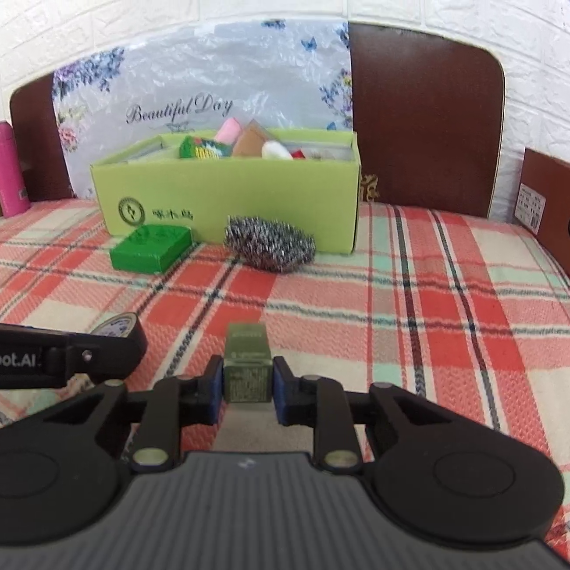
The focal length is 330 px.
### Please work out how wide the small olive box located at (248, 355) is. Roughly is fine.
19 mm

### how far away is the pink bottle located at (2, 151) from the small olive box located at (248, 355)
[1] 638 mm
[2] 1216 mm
1

